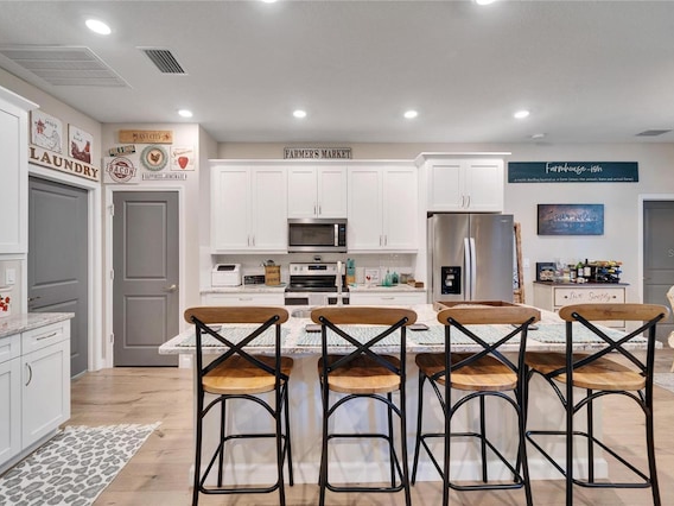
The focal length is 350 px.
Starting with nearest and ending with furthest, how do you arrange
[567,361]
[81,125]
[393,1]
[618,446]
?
[567,361] → [393,1] → [618,446] → [81,125]

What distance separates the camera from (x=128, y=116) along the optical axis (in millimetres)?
3695

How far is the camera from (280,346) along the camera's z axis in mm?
1649

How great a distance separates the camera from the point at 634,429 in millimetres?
2641

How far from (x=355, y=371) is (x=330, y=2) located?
6.74 feet

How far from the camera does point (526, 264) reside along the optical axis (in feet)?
15.6

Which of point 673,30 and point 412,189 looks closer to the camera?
point 673,30

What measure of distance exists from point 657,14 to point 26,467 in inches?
188

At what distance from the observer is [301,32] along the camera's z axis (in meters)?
2.27

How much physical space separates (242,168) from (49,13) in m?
2.30

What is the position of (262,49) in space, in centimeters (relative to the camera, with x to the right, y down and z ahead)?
(-53, -144, 245)

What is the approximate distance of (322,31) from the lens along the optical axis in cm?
226

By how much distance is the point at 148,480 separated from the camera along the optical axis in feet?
6.68

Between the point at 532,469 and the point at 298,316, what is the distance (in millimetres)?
1670

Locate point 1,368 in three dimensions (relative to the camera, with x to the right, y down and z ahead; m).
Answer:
(-1.96, 0.68, 1.99)

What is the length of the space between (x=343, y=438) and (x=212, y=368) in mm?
892

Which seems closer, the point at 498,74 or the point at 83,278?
the point at 498,74

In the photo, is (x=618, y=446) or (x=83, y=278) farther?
(x=83, y=278)

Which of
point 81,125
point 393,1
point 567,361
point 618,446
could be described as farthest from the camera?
point 81,125

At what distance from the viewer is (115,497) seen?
6.23 feet

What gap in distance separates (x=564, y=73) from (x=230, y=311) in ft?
10.4

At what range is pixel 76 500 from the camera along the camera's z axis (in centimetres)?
187

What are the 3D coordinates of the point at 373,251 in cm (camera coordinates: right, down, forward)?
(45, -2, 438)
